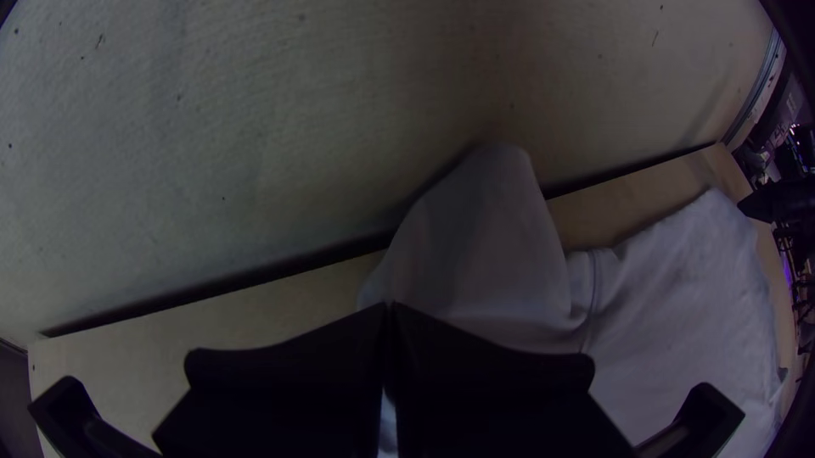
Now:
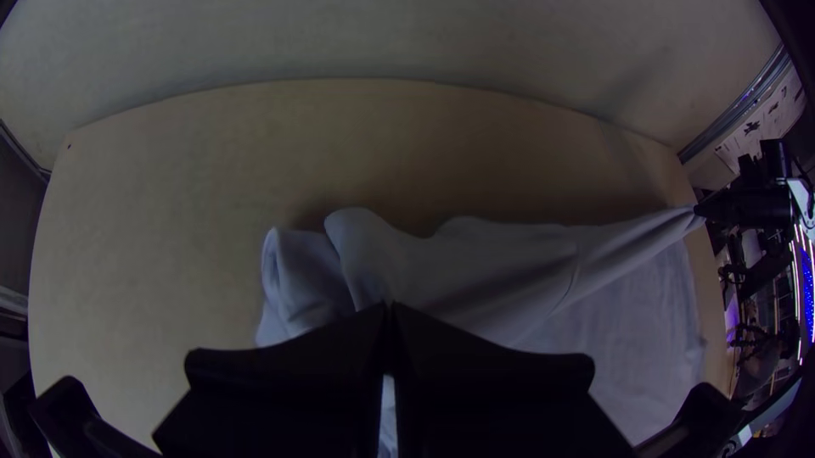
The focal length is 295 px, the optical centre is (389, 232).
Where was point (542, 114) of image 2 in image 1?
[636, 193]
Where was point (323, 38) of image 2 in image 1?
[254, 198]
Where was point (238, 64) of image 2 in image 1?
[146, 266]
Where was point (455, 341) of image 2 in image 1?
on the gripper
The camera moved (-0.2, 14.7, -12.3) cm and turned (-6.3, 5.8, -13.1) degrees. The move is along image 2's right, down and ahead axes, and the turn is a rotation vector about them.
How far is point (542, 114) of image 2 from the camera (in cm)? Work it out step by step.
In image 1: (636, 193)
Lens distortion: too large to triangulate
Depth ≈ 32.8 cm
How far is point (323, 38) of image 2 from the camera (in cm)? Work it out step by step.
In image 1: (254, 198)
Lens distortion: too large to triangulate
Depth ≈ 23.7 cm
